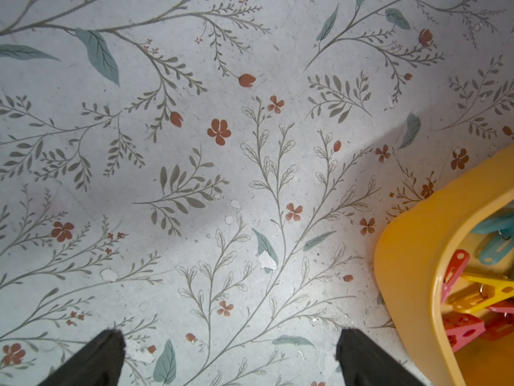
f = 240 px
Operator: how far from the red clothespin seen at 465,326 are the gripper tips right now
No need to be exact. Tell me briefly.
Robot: My estimate: 8 inches.
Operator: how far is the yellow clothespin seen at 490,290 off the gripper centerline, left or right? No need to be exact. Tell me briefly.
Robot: Roughly 8 inches right.
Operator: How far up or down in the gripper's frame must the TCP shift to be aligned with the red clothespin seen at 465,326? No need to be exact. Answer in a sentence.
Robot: Move the gripper 3 inches down.
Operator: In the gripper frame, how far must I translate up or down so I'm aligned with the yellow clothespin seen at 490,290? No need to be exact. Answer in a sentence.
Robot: It's 2 inches down in the gripper's frame.
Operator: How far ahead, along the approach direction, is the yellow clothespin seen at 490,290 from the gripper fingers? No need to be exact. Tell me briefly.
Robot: 3 inches in the pointing direction.
